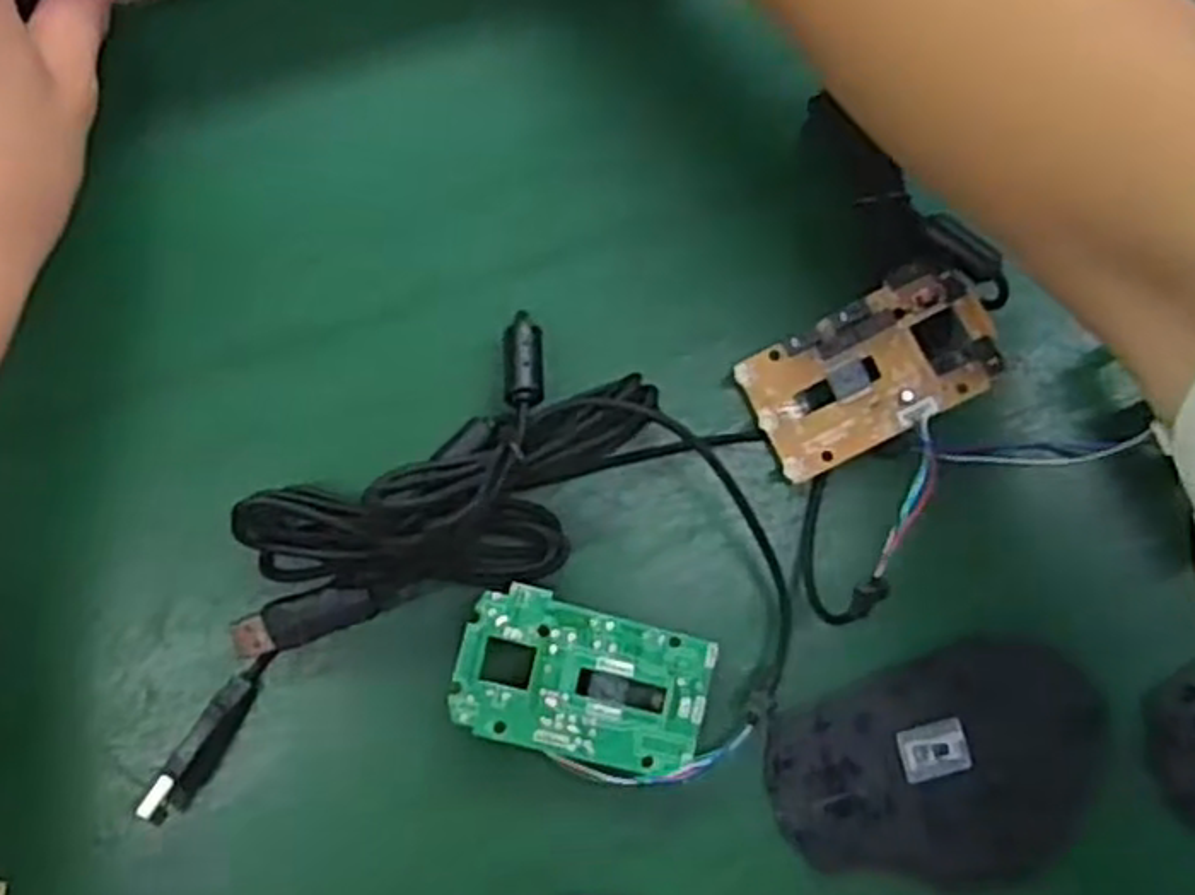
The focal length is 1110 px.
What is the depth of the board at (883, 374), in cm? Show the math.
Endpoints: (758, 428), (987, 311)
Actual size: about 8.3 cm
Apparent size = sqrt((987 - 758)^2 + (428 - 311)^2) = 257 px
Distance = focal length * actual size / apparent size = 1110 * 8.3 / 257 = 35.8 cm
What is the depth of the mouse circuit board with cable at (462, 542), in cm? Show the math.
Endpoints: (136, 814), (731, 438)
Actual size: about 21.3 cm
Apparent size = sqrt((731 - 136)^2 + (814 - 438)^2) = 704 px
Distance = focal length * actual size / apparent size = 1110 * 21.3 / 704 = 33.6 cm
